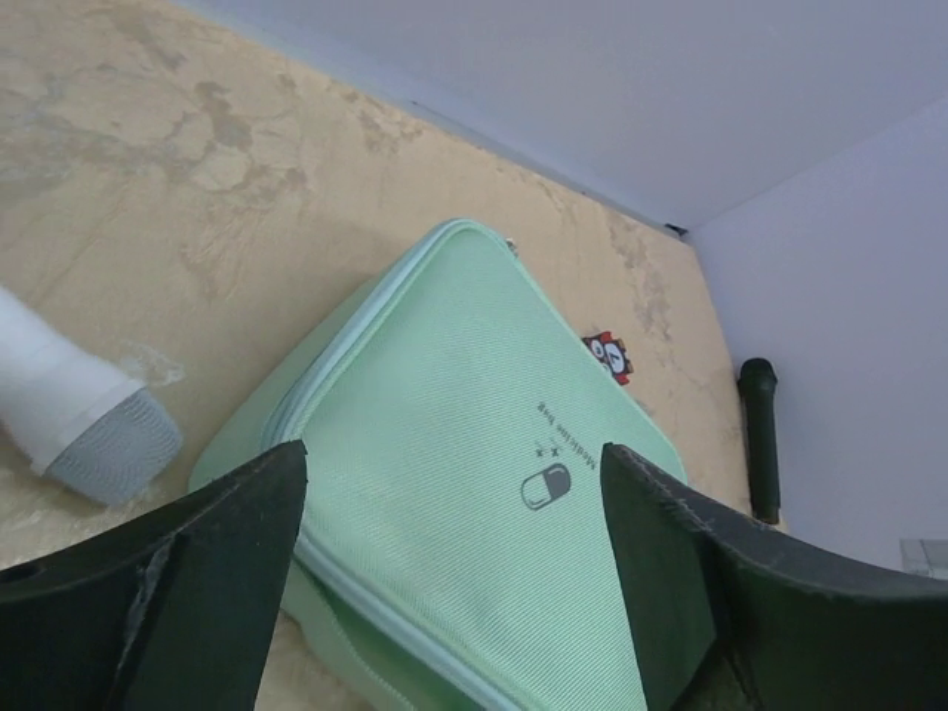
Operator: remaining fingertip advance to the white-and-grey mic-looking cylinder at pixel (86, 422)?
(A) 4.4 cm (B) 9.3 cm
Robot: A
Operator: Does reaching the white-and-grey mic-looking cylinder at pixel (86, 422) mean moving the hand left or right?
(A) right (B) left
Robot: B
